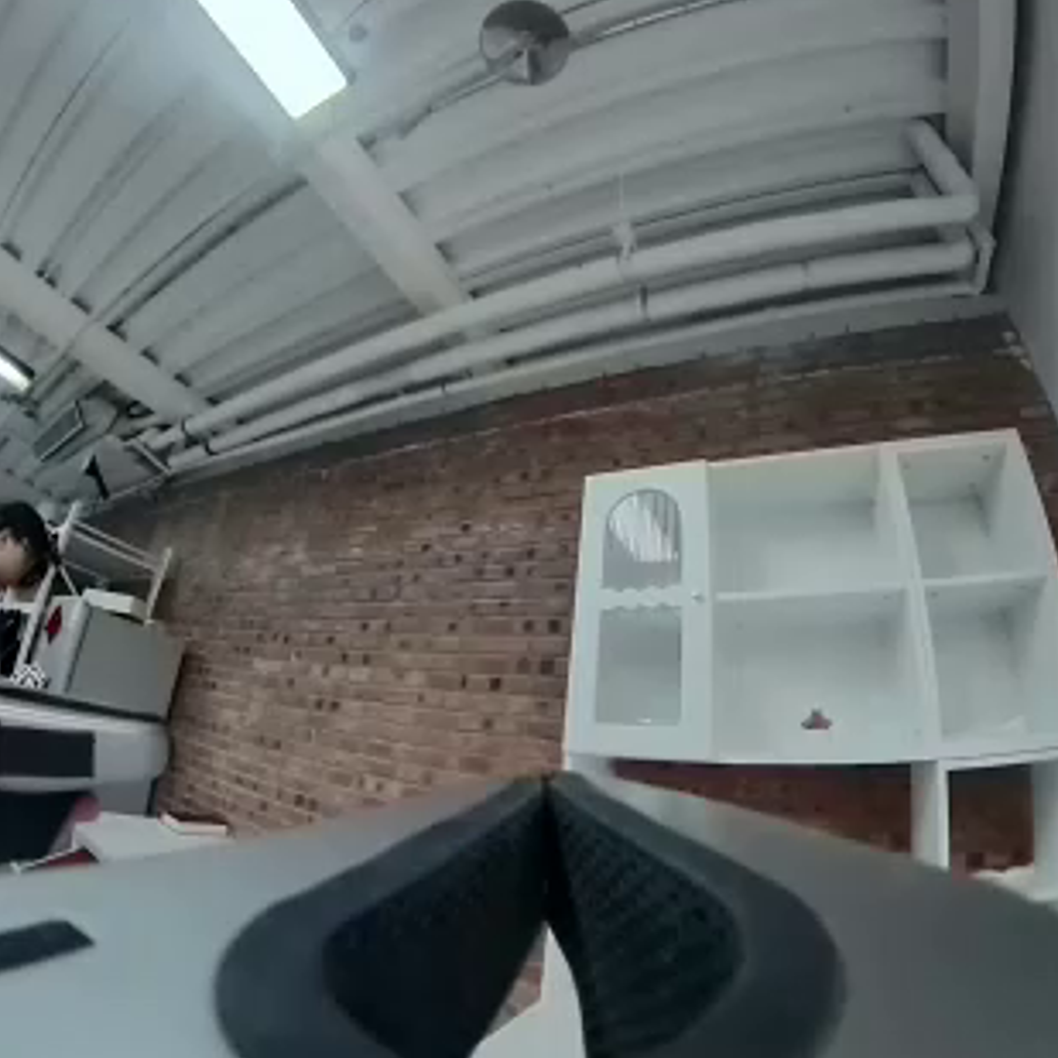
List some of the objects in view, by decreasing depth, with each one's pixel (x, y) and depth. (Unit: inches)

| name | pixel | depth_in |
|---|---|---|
| white metal pipe | [953, 255] | 45.7 |
| white metal pipe | [946, 172] | 42.7 |

